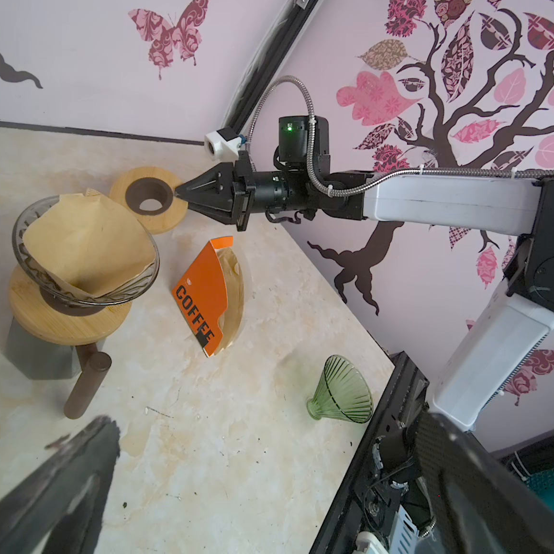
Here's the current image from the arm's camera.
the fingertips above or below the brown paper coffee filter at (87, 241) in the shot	below
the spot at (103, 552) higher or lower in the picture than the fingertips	lower
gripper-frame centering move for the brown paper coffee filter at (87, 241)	left by 16.2 centimeters, down by 3.6 centimeters
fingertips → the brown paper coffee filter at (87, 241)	26.7 centimeters
